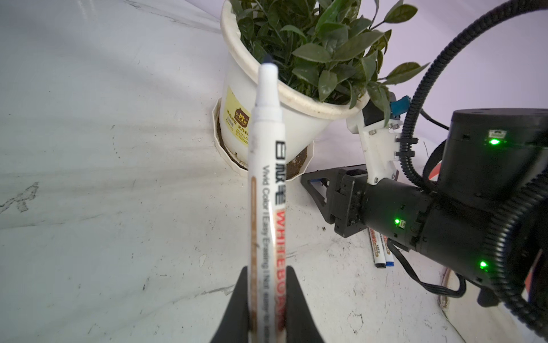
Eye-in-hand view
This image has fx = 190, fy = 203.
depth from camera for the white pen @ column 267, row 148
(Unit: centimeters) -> That's 6.3 cm.
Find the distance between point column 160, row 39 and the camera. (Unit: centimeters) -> It's roughly 31.6 cm from the lens.
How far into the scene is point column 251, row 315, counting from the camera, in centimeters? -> 6.2 cm from the camera.
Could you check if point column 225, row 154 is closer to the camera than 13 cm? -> no
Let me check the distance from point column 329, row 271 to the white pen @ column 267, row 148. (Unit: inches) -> Approximately 9.8 in.
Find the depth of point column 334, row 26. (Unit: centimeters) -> Estimated at 13.6 cm.
